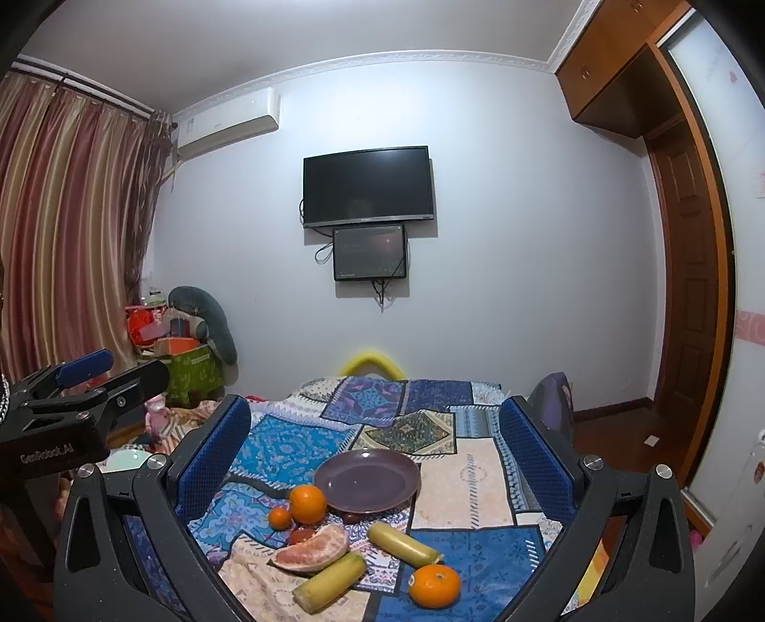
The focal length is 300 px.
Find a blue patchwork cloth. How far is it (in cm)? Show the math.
Position in the image: (359, 400)
Opposite edges: (331, 397), (401, 406)
Size in the image = √((401 - 331)² + (406 - 397)²) = 71 px
Physical size ≈ 20.7 cm
Distance from the camera = focal length × physical size / size in the image = 300 × 20.7 / 71 = 87.5 cm
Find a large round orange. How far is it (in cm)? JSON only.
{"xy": [306, 499], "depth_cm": 37.9}
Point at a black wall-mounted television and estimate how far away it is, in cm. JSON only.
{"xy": [376, 184], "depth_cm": 150.0}
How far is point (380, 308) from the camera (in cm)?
164.4
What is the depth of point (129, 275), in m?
1.56
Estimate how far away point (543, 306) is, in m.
1.51
